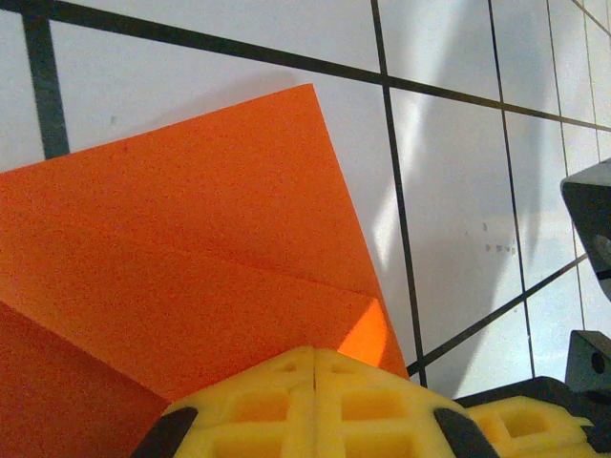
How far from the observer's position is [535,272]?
0.209 m

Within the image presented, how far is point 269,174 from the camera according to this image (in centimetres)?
9.3

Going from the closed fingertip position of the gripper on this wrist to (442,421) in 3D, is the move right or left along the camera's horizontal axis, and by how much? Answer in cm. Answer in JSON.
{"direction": "right", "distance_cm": 2.1}

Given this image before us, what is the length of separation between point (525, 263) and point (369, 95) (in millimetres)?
139

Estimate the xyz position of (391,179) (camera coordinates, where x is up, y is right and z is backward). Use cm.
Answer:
(1.7, 3.0, -12.8)

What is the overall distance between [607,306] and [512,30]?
0.245 metres

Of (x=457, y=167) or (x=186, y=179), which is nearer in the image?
(x=186, y=179)

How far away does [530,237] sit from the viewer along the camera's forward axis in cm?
20.8

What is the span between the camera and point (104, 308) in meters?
0.066

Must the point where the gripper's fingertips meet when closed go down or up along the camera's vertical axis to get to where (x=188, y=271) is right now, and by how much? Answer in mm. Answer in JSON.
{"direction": "up", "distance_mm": 26}

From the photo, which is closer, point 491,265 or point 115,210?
point 115,210

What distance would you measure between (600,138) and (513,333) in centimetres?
25.7

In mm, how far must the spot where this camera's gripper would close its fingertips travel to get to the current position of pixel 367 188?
58

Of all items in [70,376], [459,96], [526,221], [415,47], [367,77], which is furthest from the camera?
[526,221]

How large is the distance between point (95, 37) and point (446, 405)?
0.094 meters

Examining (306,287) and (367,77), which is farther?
(367,77)

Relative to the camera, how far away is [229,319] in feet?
0.267

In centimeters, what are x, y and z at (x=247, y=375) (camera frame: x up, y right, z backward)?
(-2.9, -1.1, -7.6)

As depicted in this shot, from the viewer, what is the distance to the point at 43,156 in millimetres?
65

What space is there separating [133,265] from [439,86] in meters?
0.138

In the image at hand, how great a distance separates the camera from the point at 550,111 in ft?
0.806

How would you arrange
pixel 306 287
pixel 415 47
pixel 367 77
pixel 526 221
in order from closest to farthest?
pixel 306 287, pixel 367 77, pixel 415 47, pixel 526 221

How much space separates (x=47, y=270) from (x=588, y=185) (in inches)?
4.66

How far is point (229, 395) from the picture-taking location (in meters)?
0.069

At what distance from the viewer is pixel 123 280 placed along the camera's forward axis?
0.224 ft

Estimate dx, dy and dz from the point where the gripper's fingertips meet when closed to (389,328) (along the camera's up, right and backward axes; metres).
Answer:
(0.004, 0.025, -0.022)

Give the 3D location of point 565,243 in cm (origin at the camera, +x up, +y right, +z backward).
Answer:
(-0.8, 17.4, -24.8)
